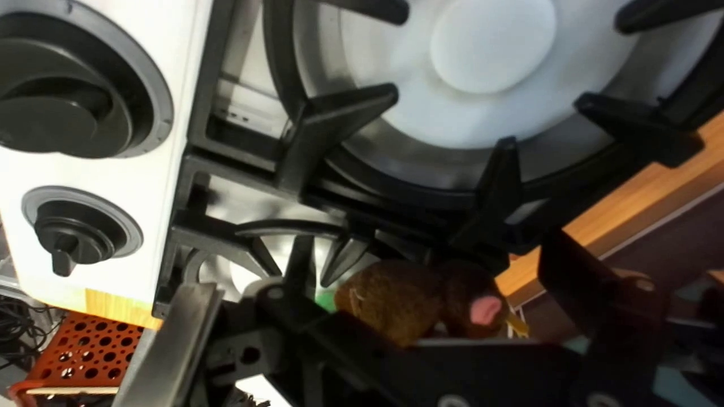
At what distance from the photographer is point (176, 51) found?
0.12 m

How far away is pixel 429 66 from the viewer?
0.365 ft

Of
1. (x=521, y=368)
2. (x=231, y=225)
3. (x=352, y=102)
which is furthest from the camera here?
(x=231, y=225)

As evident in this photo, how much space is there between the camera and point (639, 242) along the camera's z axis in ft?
0.60

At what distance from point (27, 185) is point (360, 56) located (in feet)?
0.50

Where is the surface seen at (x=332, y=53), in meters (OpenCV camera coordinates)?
(-0.008, -0.041, 0.112)

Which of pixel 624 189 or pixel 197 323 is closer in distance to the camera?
pixel 197 323

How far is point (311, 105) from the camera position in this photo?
11.4 cm

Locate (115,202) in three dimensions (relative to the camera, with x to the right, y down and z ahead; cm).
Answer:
(-10.2, -0.1, 17.3)

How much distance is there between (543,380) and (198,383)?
69mm

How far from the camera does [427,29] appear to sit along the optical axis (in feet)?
0.34

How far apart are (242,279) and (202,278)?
0.063 ft

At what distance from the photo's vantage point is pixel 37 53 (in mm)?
113

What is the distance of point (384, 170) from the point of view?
14.1 centimetres

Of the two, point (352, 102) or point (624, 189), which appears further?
point (624, 189)

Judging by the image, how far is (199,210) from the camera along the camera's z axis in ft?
0.53

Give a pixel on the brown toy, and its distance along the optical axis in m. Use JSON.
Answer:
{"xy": [390, 297], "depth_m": 0.142}

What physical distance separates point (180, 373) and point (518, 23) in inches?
4.25
